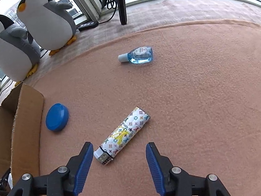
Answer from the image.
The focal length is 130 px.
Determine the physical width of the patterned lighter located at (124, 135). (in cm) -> Around 2.2 centimetres.
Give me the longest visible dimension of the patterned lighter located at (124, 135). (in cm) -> Around 8.2 centimetres.
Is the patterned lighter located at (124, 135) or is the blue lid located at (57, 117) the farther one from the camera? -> The blue lid.
